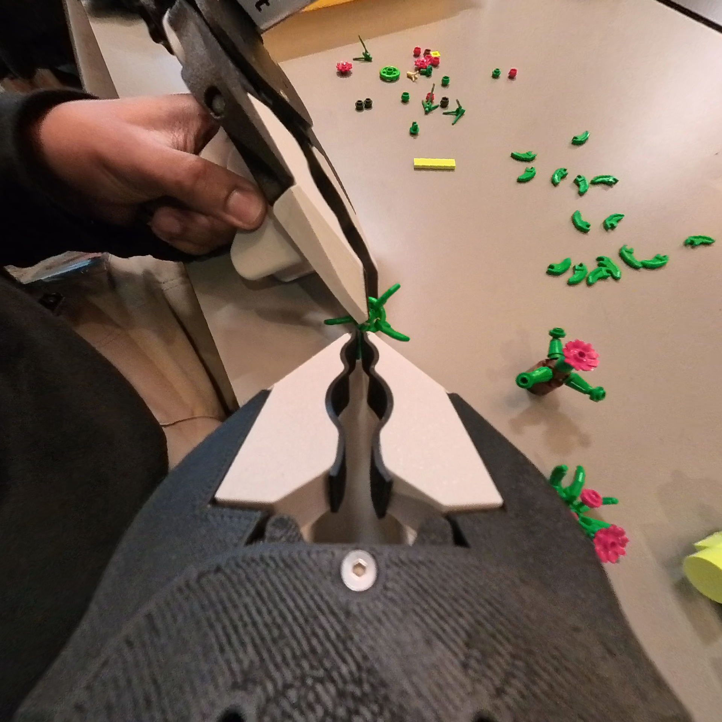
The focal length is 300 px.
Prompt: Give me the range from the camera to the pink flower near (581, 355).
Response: 0.137 m

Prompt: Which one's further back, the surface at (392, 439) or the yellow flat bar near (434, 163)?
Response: the yellow flat bar near (434, 163)

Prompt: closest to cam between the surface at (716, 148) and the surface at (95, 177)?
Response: the surface at (95, 177)

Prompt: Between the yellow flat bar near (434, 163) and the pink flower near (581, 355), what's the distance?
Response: 0.183 m

